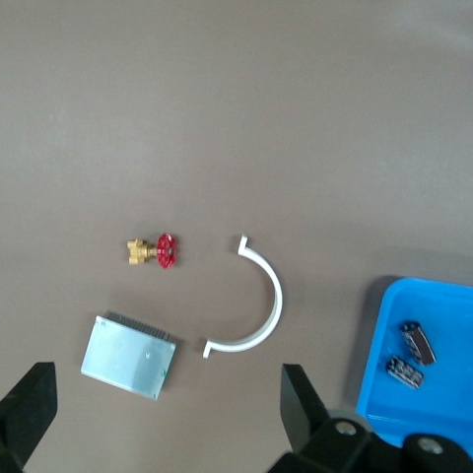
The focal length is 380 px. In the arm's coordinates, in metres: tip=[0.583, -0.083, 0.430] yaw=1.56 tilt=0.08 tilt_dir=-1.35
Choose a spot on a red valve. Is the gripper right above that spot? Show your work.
Red valve: pixel (166, 248)
Where the gripper would land: (207, 250)
Gap right in the image: about -0.059 m
Gap up in the image: about 0.009 m
Image right, in the arm's axes = (cos(yaw), sin(yaw)) = (cos(1.56), sin(1.56)) = (0.011, 1.000)
Image up, in the arm's axes = (-sin(yaw), cos(yaw)) = (-1.000, 0.011)
Move = gap right * image right + gap up * image up = -0.059 * (0.011, 1.000) + 0.009 * (-1.000, 0.011) = (-0.010, -0.059) m
Goal = tip + move = (0.583, -0.083) + (-0.010, -0.059) = (0.573, -0.142) m
Distance to move = sqrt((-0.010)^2 + (-0.059)^2) = 0.060 m
Lined up (within 0.02 m)? 0.060 >= 0.02, so no
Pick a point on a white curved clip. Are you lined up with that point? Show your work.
White curved clip: pixel (260, 335)
Where the gripper would land: (207, 250)
Gap right in the image: about 0.079 m
Gap up in the image: about -0.128 m
Image right, in the arm's axes = (cos(yaw), sin(yaw)) = (cos(1.56), sin(1.56)) = (0.011, 1.000)
Image up, in the arm's axes = (-sin(yaw), cos(yaw)) = (-1.000, 0.011)
Move = gap right * image right + gap up * image up = 0.079 * (0.011, 1.000) + (-0.128) * (-1.000, 0.011) = (0.129, 0.078) m
Goal = tip + move = (0.583, -0.083) + (0.129, 0.078) = (0.712, -0.005) m
Distance to move = sqrt(0.129^2 + 0.078^2) = 0.151 m
Lined up (within 0.02 m)? 0.151 >= 0.02, so no
